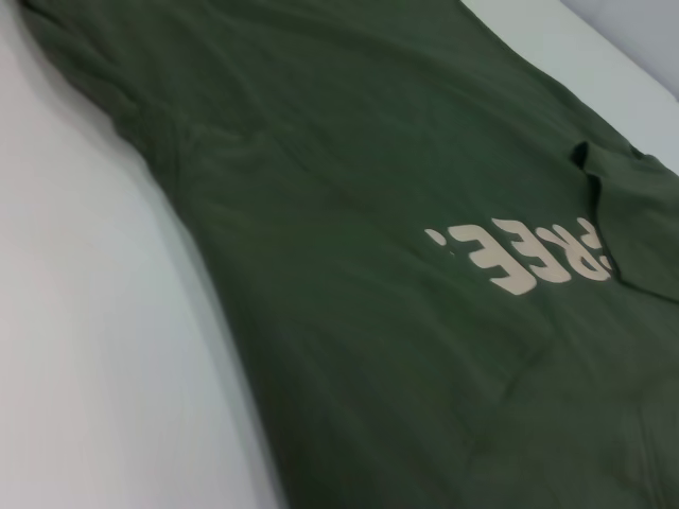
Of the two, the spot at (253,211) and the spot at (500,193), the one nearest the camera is the spot at (253,211).
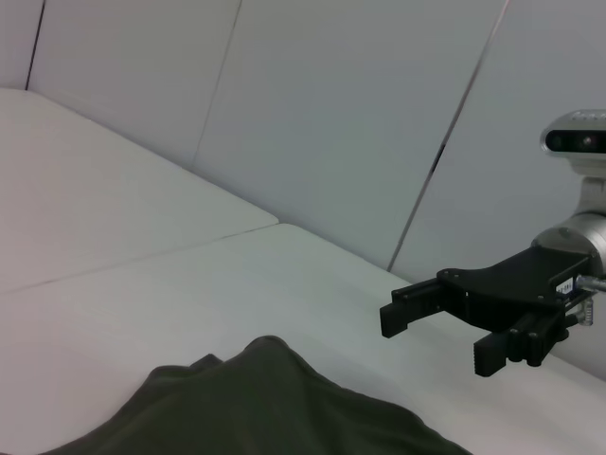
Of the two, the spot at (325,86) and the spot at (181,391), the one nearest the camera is the spot at (181,391).
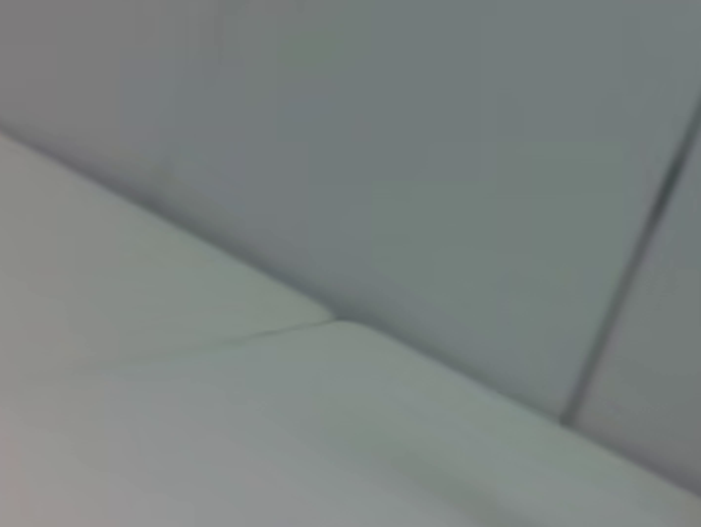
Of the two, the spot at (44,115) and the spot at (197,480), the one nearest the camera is the spot at (197,480).
